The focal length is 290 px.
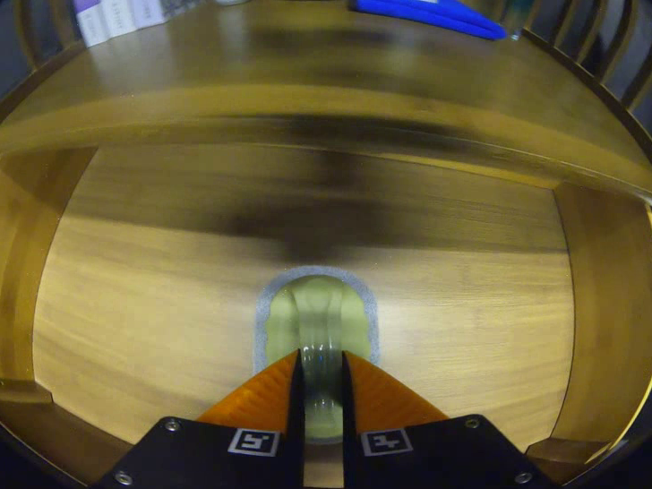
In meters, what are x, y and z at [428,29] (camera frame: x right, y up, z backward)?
(0.083, 0.194, -0.159)

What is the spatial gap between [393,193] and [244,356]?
0.546 feet

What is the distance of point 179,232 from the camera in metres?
0.193

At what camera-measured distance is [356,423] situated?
0.267 ft

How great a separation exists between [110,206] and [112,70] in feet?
0.427

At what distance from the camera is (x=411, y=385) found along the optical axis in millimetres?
156

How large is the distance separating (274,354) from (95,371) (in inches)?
5.70

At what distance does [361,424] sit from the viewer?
0.081 m

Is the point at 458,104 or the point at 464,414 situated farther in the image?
the point at 464,414

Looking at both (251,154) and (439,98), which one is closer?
(439,98)

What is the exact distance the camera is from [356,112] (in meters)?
0.100

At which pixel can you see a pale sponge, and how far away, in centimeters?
[321, 315], 15.7 centimeters

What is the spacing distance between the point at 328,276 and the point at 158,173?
0.174m

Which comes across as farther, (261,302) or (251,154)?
(251,154)

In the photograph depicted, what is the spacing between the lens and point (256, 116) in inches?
3.84

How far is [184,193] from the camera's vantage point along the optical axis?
0.207 meters

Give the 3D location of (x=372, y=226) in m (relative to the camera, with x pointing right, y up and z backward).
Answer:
(0.032, 0.014, -0.201)

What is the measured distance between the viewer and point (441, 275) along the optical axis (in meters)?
0.187
